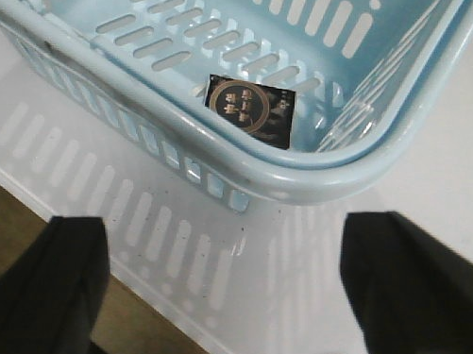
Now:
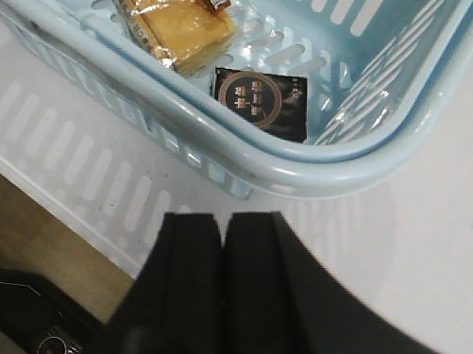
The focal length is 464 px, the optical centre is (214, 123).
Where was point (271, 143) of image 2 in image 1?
[265, 151]
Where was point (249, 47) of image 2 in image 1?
[247, 69]
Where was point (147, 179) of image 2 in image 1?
[148, 195]
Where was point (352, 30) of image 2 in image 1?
[344, 53]
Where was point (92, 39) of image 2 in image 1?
[101, 57]
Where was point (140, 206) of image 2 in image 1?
[141, 221]
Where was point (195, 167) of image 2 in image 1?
[195, 183]
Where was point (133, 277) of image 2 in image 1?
[133, 289]
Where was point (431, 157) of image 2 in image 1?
[423, 173]
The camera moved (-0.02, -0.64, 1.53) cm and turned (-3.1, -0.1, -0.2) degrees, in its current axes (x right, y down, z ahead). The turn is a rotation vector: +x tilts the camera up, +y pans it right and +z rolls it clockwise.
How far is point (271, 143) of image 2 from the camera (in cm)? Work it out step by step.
Match in image 1: (265, 151)
Lens distortion: small
Corrected for the turn = (265, 151) rotated by (3.1, 0.1, 0.2) degrees = (266, 126)
Parallax in y = 126 - 143 = -17 px
Pixels from centre = 126 - 123 = 3 px
Depth = (focal length * move down - pixels from centre * move ahead) / parallax = (464 * (-0.64) - 3 * 1.53) / (-17) = (-296.96 - 4.59) / (-17) = -301.55 / (-17) = 17.7 cm
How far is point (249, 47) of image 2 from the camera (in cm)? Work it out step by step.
Match in image 1: (247, 69)
Lens distortion: small
Corrected for the turn = (247, 69) rotated by (3.1, 0.1, 0.2) degrees = (248, 43)
Parallax in y = 43 - 47 = -4 px, too small to triangulate
Estimated depth ~ 40.5 cm
